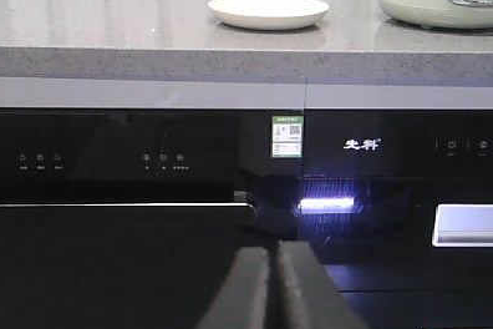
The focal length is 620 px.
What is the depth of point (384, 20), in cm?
105.0
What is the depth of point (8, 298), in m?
0.96
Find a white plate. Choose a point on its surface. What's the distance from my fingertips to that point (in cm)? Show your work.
Where the fingertips would meet: at (271, 286), depth ~ 12.0 cm
White plate: at (235, 14), depth ~ 94.0 cm
Ahead = object depth - fingertip depth = 94.0 - 12.0 = 82.0 cm
Right of the fingertips ~ -5.3 cm
Down from the fingertips ~ -20.7 cm
Distance = sqrt(ahead**2 + right**2 + down**2) = sqrt(82.0**2 + (-5.3)**2 + (-20.7)**2) = 84.7 cm
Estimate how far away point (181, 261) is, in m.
0.95
